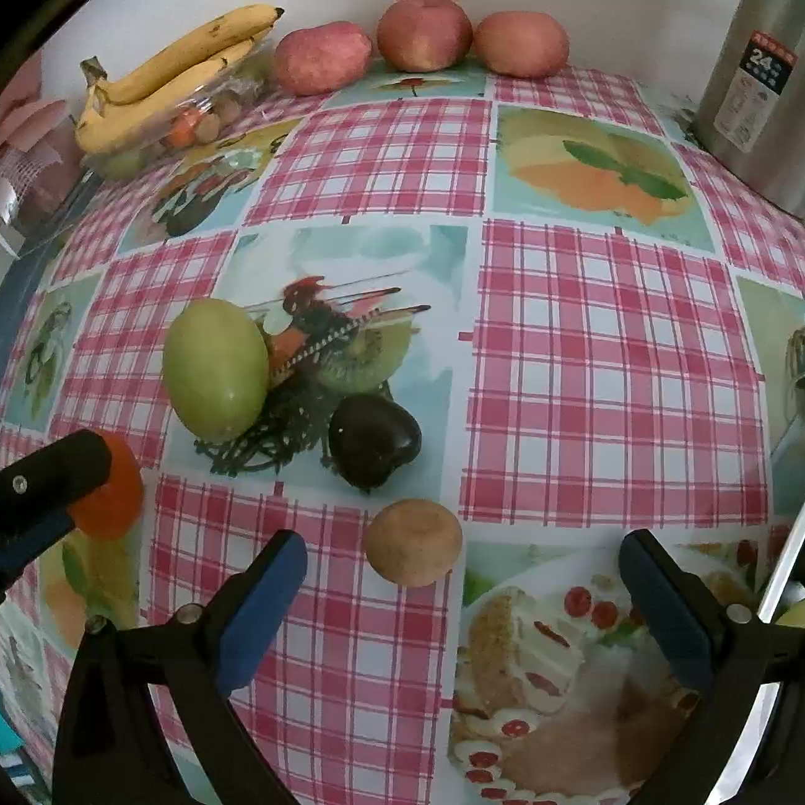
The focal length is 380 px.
1. A crop window is centered on the smooth brownish round fruit located at (415, 537). To re-center it on the glossy green fruit located at (215, 361), which way should it slide, left or right?
left
2. A hand reaching in from which edge of the photo is more likely to knock the glossy green fruit located at (215, 361), right or left?
left
3. After a quarter turn clockwise of the image, which of the glossy green fruit located at (215, 361) or the smooth brownish round fruit located at (415, 537) lies closer to the left edge?
the smooth brownish round fruit
